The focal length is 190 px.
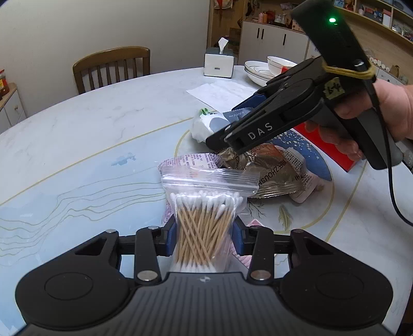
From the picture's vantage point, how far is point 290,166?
0.206 m

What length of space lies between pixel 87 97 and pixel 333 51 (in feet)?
1.701

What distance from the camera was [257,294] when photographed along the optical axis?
0.165 ft

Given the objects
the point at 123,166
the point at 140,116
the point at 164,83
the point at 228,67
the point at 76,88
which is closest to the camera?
the point at 123,166

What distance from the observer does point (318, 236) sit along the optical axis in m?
0.188

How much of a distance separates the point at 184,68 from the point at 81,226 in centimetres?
133.1

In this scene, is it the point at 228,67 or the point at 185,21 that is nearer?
the point at 228,67

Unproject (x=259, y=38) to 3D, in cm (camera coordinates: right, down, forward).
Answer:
(69.4, -169.8, 196.2)

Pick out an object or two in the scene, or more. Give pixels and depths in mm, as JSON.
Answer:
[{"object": "worktop", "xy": [77, 144], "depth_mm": 276}, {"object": "cotton-swab bag", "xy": [204, 227], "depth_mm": 133}]

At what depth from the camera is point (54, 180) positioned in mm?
218

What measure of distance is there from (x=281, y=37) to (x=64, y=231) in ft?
8.187

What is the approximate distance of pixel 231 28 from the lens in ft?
7.474

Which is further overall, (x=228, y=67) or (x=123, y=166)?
(x=228, y=67)

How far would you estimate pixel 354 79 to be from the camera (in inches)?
3.73

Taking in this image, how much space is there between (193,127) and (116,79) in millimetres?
1014

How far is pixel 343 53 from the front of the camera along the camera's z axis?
0.088 m

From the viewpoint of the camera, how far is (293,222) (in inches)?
7.91

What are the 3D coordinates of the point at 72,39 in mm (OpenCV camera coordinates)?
(-697, -703, 655)
